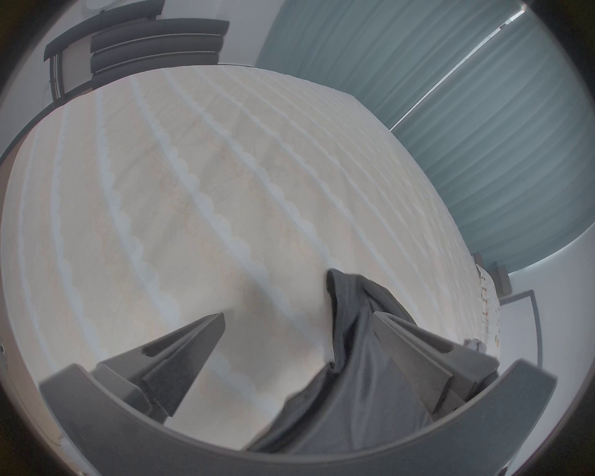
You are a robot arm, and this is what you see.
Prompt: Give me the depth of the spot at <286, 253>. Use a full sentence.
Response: The distance from the camera to the spot at <286, 253> is 159 millimeters.

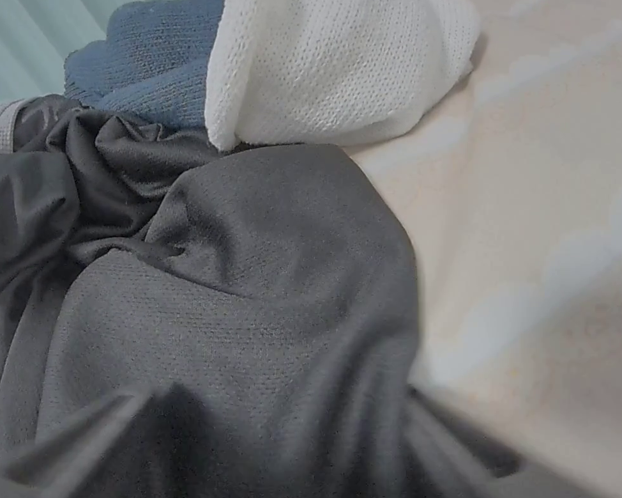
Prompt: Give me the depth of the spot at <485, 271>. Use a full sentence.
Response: The distance from the camera to the spot at <485, 271> is 91 millimeters.

